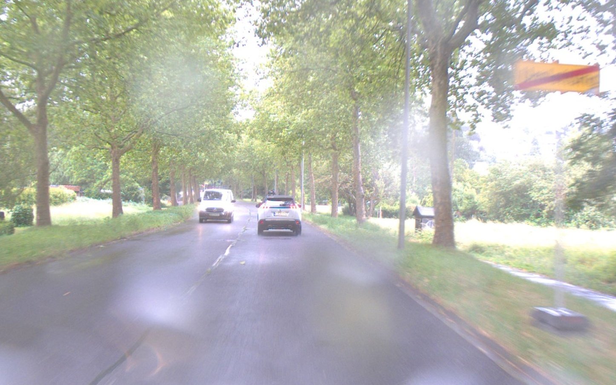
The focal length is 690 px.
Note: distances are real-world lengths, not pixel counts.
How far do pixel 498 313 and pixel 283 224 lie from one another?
1856cm

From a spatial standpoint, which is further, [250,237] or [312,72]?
[312,72]

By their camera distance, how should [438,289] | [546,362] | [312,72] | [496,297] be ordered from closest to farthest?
[546,362]
[496,297]
[438,289]
[312,72]

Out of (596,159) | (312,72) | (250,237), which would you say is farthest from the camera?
(312,72)

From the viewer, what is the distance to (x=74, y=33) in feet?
80.5

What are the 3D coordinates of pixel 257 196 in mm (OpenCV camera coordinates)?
(-1973, 138, 26685)

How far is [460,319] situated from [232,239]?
16.4 meters

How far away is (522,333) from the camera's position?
7.37 metres

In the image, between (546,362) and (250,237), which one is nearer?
(546,362)

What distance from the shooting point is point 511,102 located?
7.91m

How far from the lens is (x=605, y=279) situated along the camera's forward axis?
25223mm

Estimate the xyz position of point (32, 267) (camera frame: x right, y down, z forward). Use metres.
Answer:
(-5.69, 1.49, 14.23)

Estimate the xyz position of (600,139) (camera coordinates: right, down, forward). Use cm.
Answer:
(917, -159, 2160)

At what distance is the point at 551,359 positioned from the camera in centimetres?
629

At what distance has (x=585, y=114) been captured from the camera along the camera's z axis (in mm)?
21401

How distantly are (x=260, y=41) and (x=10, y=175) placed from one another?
2102 centimetres

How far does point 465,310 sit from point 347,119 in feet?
105

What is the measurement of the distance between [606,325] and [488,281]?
3.43 m

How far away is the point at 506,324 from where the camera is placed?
7550 millimetres

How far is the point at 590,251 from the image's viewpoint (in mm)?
29254

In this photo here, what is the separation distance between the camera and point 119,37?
26674 mm

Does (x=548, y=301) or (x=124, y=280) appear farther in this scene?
(x=124, y=280)

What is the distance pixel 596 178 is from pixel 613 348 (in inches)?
512
